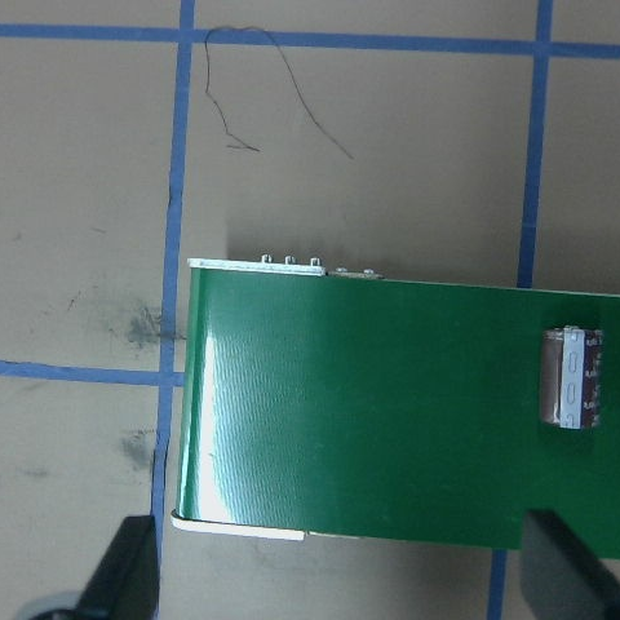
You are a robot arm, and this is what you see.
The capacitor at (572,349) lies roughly 8.7 inches from the fingertips.
